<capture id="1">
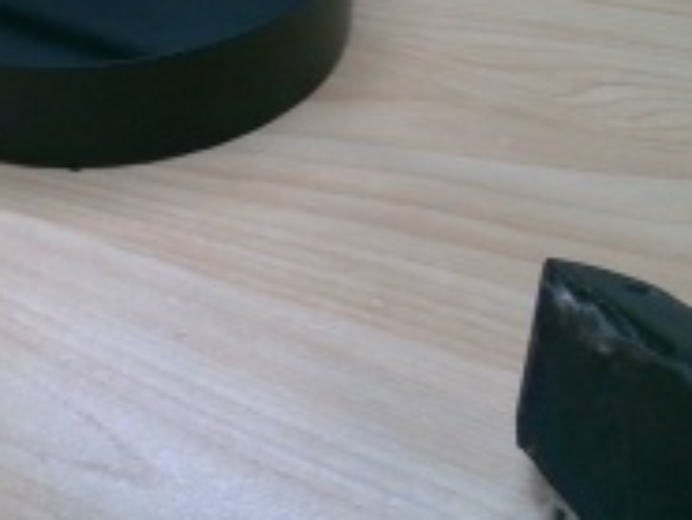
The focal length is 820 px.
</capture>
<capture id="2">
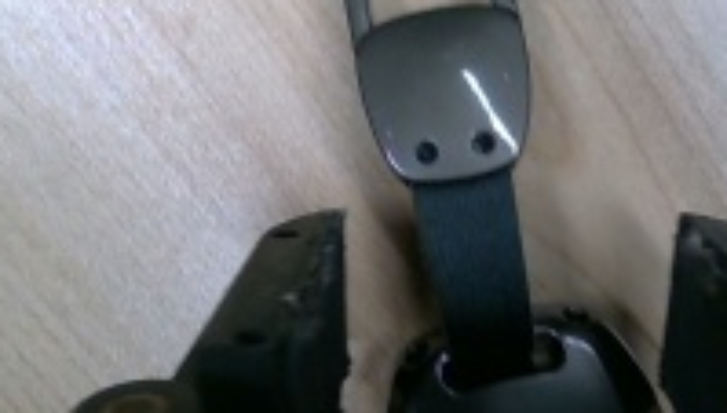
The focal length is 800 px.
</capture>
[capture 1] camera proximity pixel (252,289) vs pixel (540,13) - pixel (252,289)
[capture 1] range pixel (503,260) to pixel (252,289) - 2.2 in
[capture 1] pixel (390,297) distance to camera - 7.1 in
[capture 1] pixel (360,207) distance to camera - 7.8 in
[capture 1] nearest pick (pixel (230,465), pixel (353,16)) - pixel (230,465)
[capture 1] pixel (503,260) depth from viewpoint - 7.5 in
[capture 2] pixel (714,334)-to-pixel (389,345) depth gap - 1.5 in
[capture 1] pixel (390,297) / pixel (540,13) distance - 5.2 in
